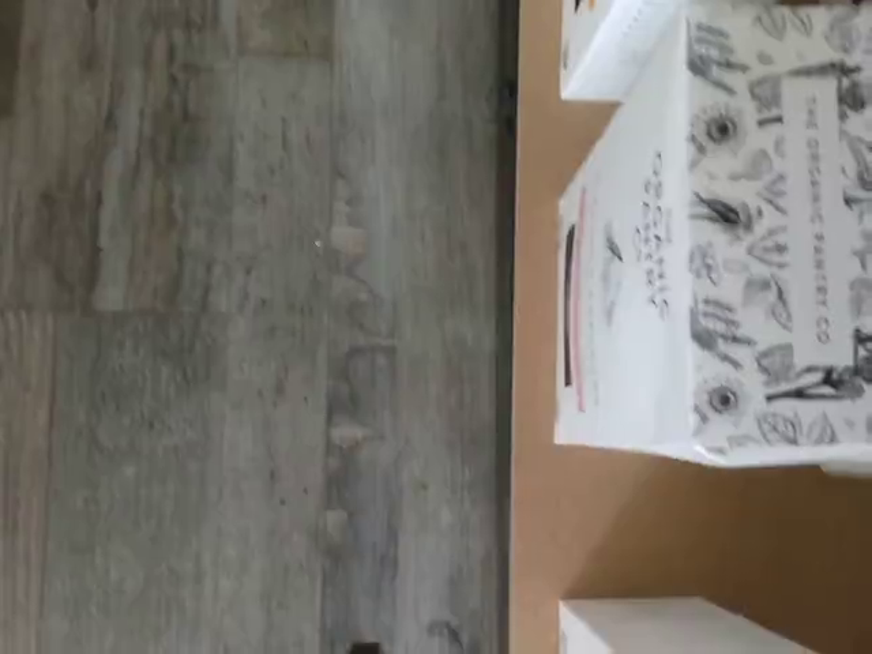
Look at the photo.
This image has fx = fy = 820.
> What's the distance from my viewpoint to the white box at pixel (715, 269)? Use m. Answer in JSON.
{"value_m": 0.210}
